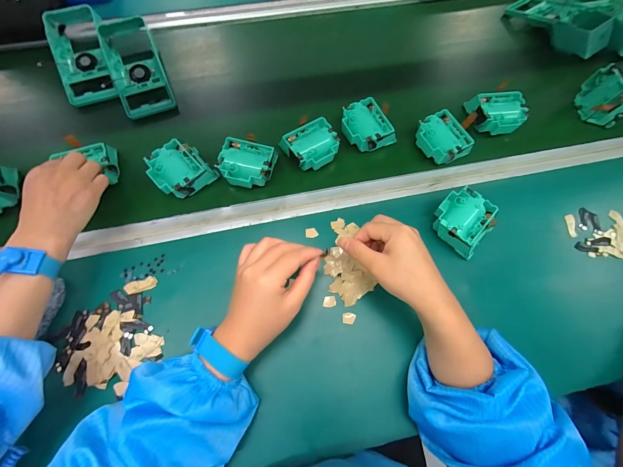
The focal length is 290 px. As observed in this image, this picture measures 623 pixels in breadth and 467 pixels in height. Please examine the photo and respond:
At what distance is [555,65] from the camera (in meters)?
0.560

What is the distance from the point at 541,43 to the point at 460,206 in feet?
1.496

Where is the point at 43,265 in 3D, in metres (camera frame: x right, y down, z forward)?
(-0.285, 0.034, 0.310)

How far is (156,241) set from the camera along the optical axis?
41.4cm

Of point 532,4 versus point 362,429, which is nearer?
point 362,429

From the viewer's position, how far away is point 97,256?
15.63 inches

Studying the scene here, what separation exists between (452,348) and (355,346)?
122 mm

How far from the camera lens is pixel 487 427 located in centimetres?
28.0

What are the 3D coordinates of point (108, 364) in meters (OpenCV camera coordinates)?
(-0.245, 0.158, 0.350)

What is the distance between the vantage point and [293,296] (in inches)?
12.38

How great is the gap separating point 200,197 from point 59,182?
6.42 inches

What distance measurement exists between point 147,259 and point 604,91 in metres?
0.763

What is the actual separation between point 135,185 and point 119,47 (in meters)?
0.334

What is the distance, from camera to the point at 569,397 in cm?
46.9

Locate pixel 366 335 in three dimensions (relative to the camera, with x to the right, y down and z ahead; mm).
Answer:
(72, 135, 384)

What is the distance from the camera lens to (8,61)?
56.1cm

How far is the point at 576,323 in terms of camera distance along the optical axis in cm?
40.5

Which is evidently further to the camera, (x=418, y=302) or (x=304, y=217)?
(x=304, y=217)

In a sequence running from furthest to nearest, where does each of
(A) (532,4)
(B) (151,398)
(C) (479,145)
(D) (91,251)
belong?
(A) (532,4) > (C) (479,145) > (D) (91,251) > (B) (151,398)

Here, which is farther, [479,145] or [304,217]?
[479,145]

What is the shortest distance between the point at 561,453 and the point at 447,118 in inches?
17.23

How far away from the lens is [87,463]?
0.255 m

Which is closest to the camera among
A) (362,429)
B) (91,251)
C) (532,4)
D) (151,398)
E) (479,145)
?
(151,398)
